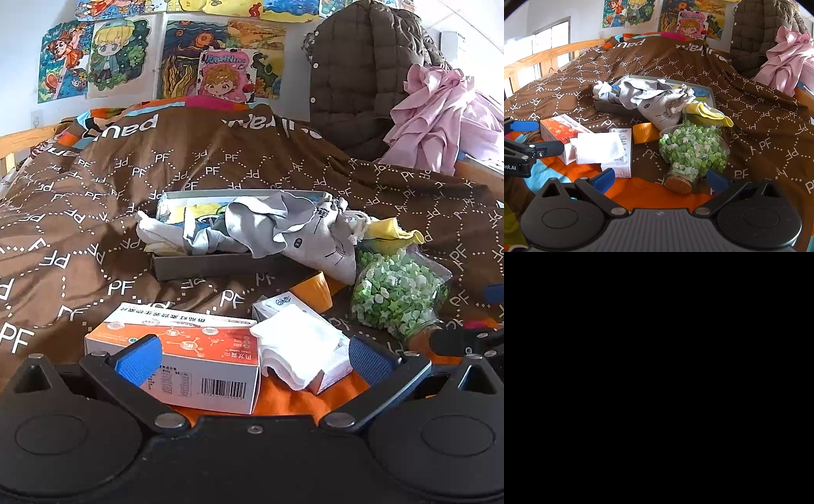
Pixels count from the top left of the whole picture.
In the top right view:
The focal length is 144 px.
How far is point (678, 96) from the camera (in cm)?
32.7
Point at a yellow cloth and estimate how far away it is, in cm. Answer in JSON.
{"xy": [709, 113], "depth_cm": 26.9}
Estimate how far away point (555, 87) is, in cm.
35.9
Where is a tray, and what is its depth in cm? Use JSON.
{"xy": [608, 107], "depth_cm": 37.5}
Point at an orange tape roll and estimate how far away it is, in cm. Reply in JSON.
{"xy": [644, 132], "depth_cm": 29.6}
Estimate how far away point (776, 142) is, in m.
0.249
